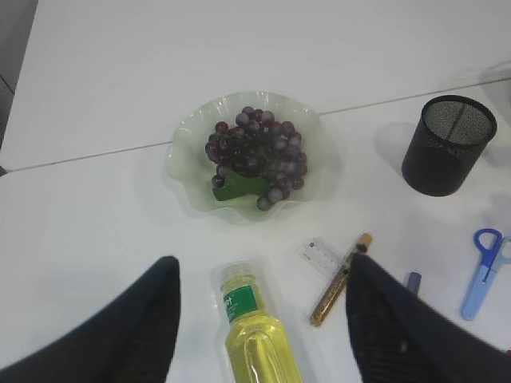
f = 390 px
(1) Which of the grape located at <220, 128> or the bottle located at <261, 358> sits with a smaller gap to the image's upper border?
Solution: the grape
(2) If the photo is rotated 90 degrees clockwise, which ends up farther right: the grape located at <220, 128> or the bottle located at <261, 358>?
Solution: the grape
